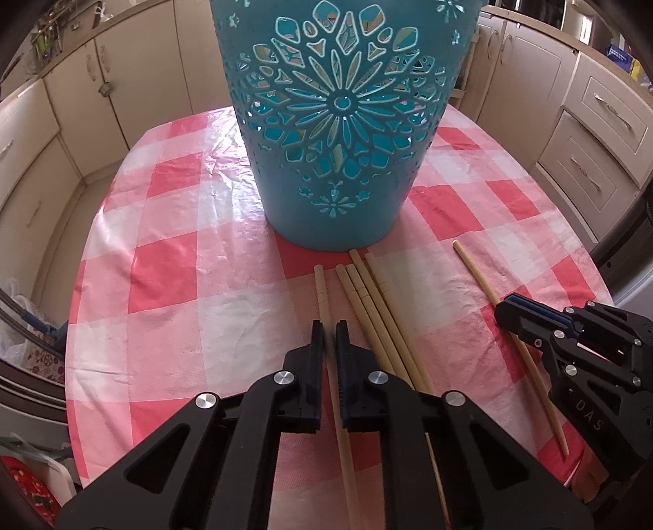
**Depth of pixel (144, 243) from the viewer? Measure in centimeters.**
15.2 cm

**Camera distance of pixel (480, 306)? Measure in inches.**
5.5 in

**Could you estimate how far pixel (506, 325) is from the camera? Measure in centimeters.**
12.4 cm

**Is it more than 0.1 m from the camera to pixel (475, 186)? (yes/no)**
yes

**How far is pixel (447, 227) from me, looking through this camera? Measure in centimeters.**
17.6 cm

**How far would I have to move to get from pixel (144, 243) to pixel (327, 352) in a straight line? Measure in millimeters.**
153 mm

